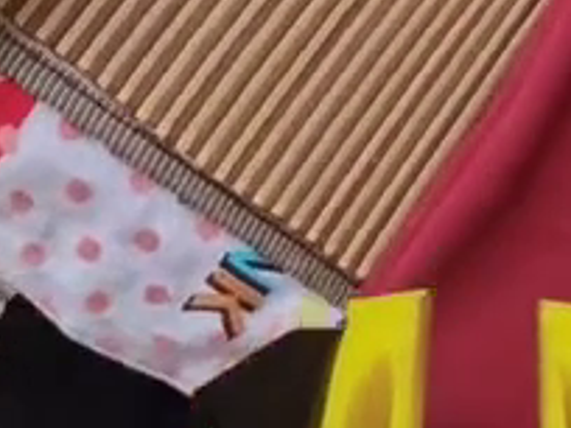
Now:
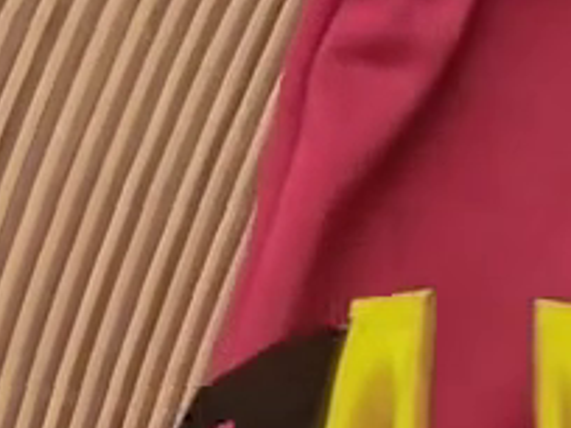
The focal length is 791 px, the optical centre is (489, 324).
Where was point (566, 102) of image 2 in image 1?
out of view
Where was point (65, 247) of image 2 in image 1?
[408, 51]
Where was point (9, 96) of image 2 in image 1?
out of view
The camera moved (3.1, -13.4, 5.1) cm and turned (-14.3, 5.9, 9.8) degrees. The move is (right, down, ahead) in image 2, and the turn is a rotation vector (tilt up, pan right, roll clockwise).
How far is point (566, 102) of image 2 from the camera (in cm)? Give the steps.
Same point in image 1: out of view, so can't triangulate
Depth by eye ≈ 27.9 cm
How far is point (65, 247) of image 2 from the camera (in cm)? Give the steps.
Same point in image 1: (408, 51)
Lens distortion: too large to triangulate
Depth by eye ≈ 18.6 cm
